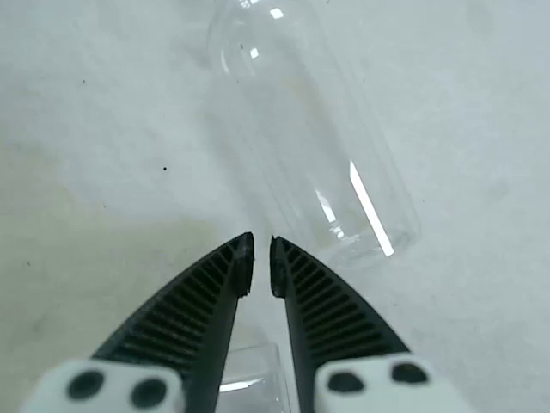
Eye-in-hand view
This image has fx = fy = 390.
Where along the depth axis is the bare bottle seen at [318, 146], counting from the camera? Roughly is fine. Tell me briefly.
Approximately 15 cm.
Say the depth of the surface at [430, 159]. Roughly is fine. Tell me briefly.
16 cm.
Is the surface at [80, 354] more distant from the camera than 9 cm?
yes
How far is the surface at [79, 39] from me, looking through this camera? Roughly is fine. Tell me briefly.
Looks like 15 cm.
